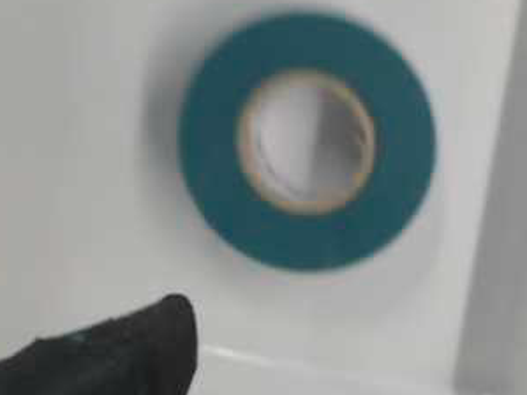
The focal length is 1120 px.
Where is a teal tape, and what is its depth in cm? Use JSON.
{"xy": [334, 46], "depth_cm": 29.6}
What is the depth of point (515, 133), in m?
0.318
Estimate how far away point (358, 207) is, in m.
0.305
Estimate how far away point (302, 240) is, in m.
0.307
